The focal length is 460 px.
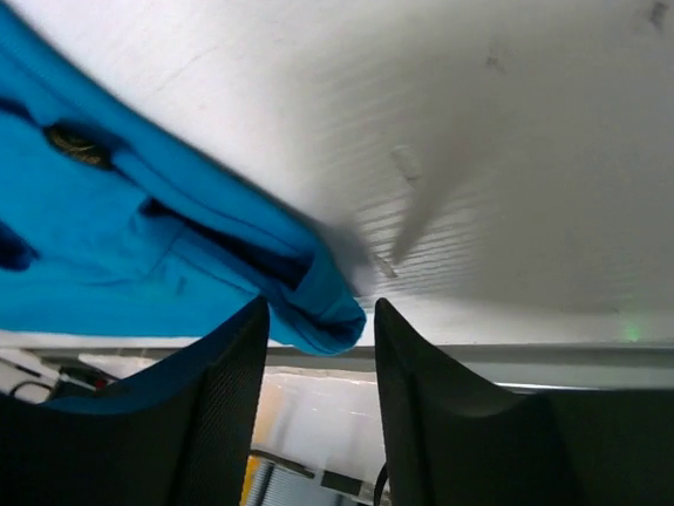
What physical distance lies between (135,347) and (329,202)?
0.326 meters

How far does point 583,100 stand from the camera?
7.5 cm

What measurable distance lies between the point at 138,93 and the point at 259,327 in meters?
0.067

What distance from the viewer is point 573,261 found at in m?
0.113

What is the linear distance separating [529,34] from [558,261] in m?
0.064

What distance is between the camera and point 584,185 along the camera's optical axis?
0.297 ft

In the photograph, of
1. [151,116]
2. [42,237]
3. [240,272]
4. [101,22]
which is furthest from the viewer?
[42,237]

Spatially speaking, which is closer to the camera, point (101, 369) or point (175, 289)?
point (175, 289)

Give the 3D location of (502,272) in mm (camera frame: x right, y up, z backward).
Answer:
(46, -5, -127)

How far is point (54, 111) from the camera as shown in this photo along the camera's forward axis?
114mm

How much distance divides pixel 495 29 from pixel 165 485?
8.2 cm

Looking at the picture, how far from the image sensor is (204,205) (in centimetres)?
13.1

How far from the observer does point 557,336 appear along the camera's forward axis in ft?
0.492

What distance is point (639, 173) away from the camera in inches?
3.31

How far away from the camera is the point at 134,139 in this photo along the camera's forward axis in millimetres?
116

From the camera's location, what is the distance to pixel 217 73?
0.094 meters

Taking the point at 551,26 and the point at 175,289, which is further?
the point at 175,289

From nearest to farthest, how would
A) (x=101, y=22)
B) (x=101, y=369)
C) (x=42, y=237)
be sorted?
(x=101, y=22) → (x=42, y=237) → (x=101, y=369)

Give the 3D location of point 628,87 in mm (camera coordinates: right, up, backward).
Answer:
(46, 26, -71)

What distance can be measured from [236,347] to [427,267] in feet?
0.203

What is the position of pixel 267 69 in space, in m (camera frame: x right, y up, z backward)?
(-0.013, 0.036, -0.089)

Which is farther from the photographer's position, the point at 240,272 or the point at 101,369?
the point at 101,369

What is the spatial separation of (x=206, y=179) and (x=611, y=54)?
94mm
